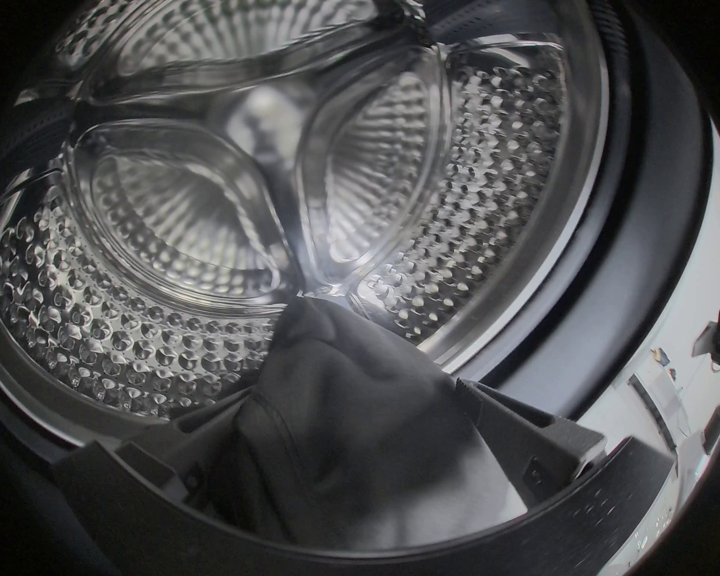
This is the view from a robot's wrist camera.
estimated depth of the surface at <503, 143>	16.5 centimeters
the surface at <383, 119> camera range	20.3 centimeters
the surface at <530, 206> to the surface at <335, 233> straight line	24.9 centimeters
